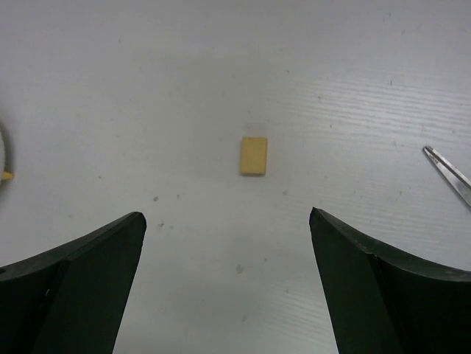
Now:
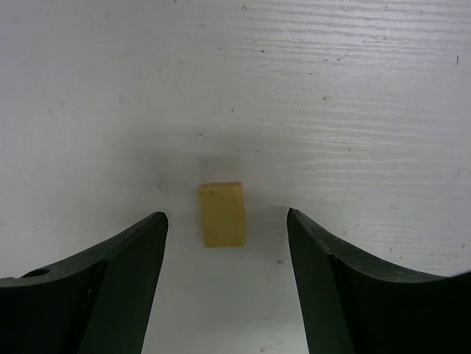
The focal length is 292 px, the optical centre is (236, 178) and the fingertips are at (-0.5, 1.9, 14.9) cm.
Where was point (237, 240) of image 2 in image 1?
[260, 168]
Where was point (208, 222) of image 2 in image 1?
[245, 156]
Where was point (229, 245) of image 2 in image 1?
[255, 173]
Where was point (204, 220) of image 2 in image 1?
[242, 154]
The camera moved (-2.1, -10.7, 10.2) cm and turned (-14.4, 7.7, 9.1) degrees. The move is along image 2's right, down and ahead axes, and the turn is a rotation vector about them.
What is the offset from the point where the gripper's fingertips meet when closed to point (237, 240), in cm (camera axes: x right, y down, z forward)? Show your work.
Match in image 1: (260, 168)
Lens distortion: small
Without the rotation = (260, 168) rotated by (14.4, -7.7, -9.1) degrees = (213, 92)
Disparity in y = 92 - 240 = -148 px
Pixels from centre = 92 - 178 = -86 px
Depth = (focal length × move down - pixels from centre × move ahead) / disparity = (292 × (-10.7) - (-86) × 10.2) / (-148) = (-3124.4 - (-877.2)) / (-148) = -2247.2 / (-148) = 15.2 cm
Right of the camera = (x - centre x) × depth / focal length = (237 - 236) × 15.2 / 292 = 0.1 cm
Down from the camera = (y - centre y) × depth / focal length = (240 - 178) × 15.2 / 292 = 3.2 cm
From the fingertips = (right, down, depth) - fingertips = (0.1, 3.2, 15.2) - (-0.5, 1.9, 14.9) = (0.6, 1.3, 0.3) cm
Would the fingertips close on that exact spot? yes
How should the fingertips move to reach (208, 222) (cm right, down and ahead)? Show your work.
Match in image 1: (245, 156)
Lens distortion: small
Without the rotation = (245, 156) rotated by (14.4, -7.7, -9.1) degrees = (195, 81)
Disparity in y = 81 - 222 = -141 px
Pixels from centre = 81 - 178 = -97 px
Depth = (focal length × move down - pixels from centre × move ahead) / disparity = (292 × (-10.7) - (-97) × 10.2) / (-141) = (-3124.4 - (-989.4)) / (-141) = -2135 / (-141) = 15.1 cm
Right of the camera = (x - centre x) × depth / focal length = (208 - 236) × 15.1 / 292 = -1.4 cm
Down from the camera = (y - centre y) × depth / focal length = (222 - 178) × 15.1 / 292 = 2.3 cm
From the fingertips = (right, down, depth) - fingertips = (-1.4, 2.3, 15.1) - (-0.5, 1.9, 14.9) = (-0.9, 0.4, 0.2) cm
Would the fingertips close on that exact spot? yes
